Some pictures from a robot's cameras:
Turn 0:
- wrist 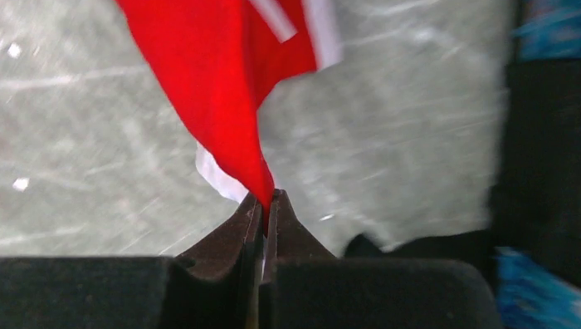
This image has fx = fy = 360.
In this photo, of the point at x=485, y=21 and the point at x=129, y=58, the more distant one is the point at x=485, y=21.
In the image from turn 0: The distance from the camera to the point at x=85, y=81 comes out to 10.9 in.
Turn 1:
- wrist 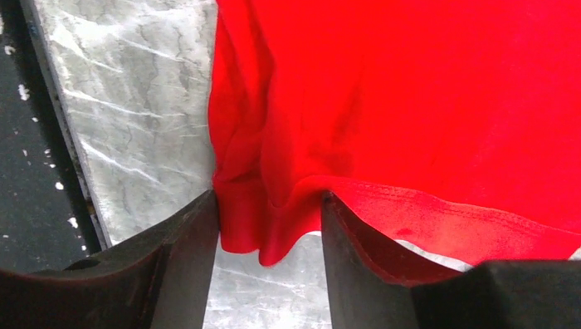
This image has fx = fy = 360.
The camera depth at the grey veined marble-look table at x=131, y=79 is 4.7 in.
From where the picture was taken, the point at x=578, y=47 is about 4.8 in away.
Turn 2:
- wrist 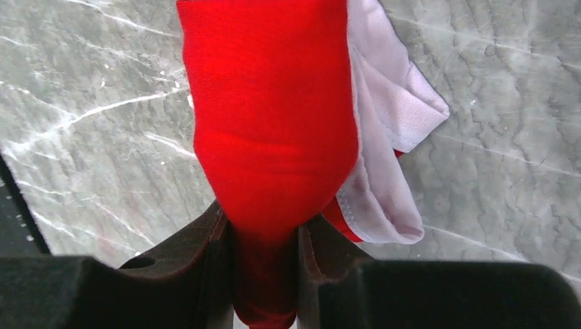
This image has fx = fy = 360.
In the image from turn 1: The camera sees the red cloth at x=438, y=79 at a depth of 5.0 in.
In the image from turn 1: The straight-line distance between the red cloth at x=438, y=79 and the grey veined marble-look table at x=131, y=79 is 4.2 in.
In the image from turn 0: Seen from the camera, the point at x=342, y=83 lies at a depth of 12.4 in.
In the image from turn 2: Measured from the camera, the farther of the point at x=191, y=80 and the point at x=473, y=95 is the point at x=473, y=95.
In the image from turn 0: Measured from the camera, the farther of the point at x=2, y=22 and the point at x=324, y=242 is the point at x=324, y=242.
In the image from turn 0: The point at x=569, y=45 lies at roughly 9.3 in from the camera.
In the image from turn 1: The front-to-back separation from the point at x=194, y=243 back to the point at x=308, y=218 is 1.9 in.
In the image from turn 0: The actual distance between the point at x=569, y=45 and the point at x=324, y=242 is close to 9.7 in.
